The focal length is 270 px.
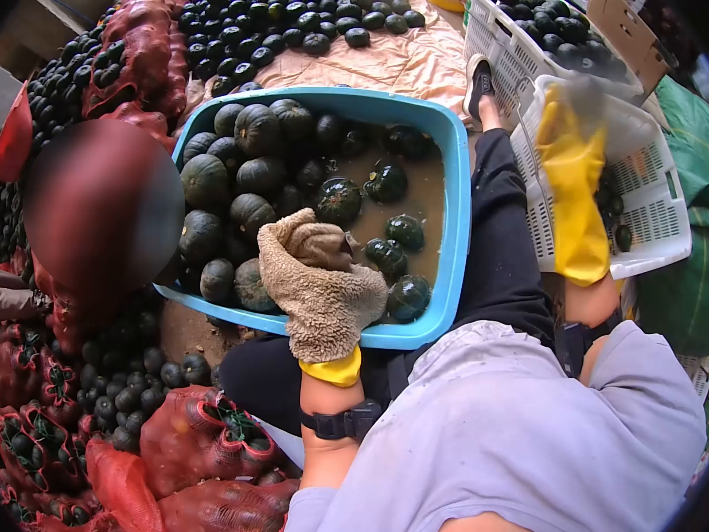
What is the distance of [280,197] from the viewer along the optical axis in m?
0.50

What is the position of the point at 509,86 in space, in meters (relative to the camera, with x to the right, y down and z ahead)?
(0.480, -0.536, 0.592)

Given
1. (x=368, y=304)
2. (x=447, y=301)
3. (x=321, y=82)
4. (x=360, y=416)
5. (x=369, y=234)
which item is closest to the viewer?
(x=360, y=416)

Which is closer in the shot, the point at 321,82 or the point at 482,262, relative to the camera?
the point at 482,262

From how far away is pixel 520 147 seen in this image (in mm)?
579

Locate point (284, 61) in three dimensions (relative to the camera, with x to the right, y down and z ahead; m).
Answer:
(-0.257, -0.776, 0.795)

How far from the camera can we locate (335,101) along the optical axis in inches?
18.77

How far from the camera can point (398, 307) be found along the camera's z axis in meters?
0.47

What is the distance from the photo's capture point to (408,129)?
0.49 meters

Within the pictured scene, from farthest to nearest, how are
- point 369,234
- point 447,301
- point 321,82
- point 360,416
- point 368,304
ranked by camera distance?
1. point 321,82
2. point 369,234
3. point 368,304
4. point 447,301
5. point 360,416

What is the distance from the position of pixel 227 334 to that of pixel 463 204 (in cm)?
72.5

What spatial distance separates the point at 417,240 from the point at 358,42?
0.82m

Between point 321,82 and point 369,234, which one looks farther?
point 321,82

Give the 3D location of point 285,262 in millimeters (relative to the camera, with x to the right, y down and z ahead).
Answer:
(-87, -4, 338)

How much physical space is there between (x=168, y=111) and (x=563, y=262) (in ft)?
3.89

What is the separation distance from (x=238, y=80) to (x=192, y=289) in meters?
0.80

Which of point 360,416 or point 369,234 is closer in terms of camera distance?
point 360,416

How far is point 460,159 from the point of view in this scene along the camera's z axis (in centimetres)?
42.3

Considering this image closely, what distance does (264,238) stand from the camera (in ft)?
1.17

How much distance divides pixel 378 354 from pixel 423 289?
0.451ft

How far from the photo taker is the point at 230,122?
1.478ft

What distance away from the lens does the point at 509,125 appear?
0.69m

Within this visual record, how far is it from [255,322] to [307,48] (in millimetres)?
962
